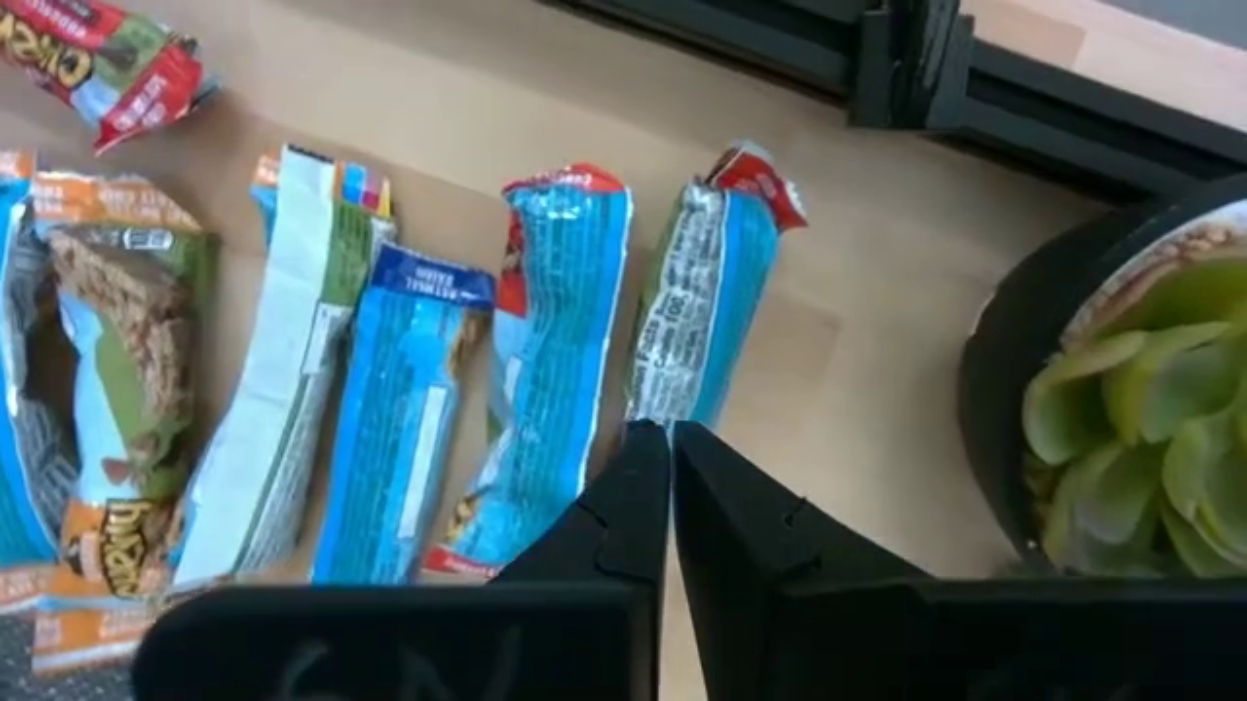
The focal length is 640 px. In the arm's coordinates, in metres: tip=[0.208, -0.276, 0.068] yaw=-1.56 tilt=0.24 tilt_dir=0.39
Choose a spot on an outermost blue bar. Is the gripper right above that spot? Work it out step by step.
Outermost blue bar: pixel (706, 289)
Going straight down, the gripper lands at: (681, 393)
Error right in the image ≈ 0.005 m
Error up in the image ≈ 0.026 m
Image right, in the arm's axes = (cos(yaw), sin(yaw)) = (cos(-1.56), sin(-1.56)) = (0.011, -1.000)
Image up, in the arm's axes = (-sin(yaw), cos(yaw)) = (1.000, 0.011)
Move = error right × image right + error up × image up = 0.005 × (0.011, -1.000) + 0.026 × (1.000, 0.011) = (0.026, -0.005) m
Target = tip + move = (0.208, -0.276) + (0.026, -0.005) = (0.234, -0.281) m
Length of the move = √(0.026² + (-0.005)²) = 0.026 m
Lined up (within 0.02 m)? 0.026 ≥ 0.02, so no
